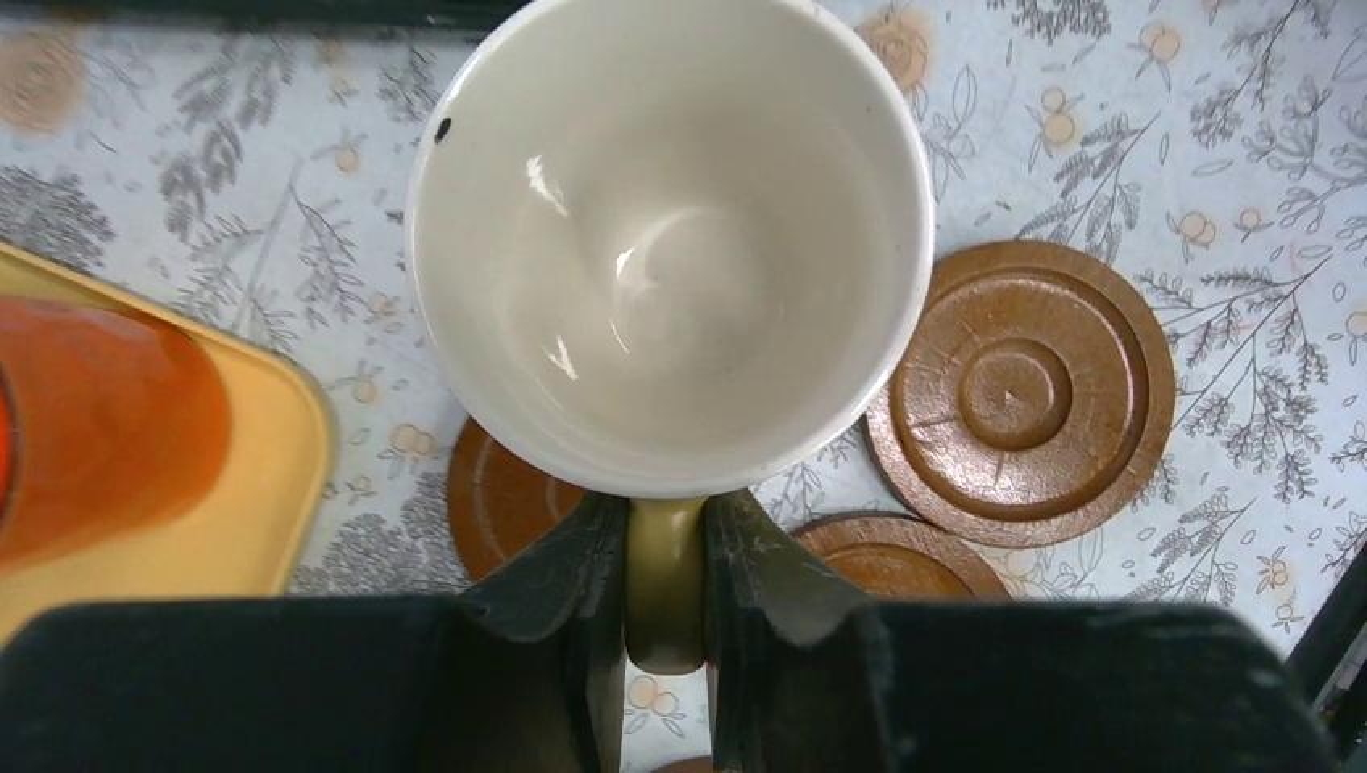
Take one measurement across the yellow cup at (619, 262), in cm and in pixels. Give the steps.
Real span ~ 7.8 cm
Edges: (426, 134), (854, 418)
Span in pixels = sqrt((854 - 426)**2 + (418 - 134)**2) = 514 px
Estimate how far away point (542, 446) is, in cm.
10.7
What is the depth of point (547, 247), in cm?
12.8
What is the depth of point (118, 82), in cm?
26.4
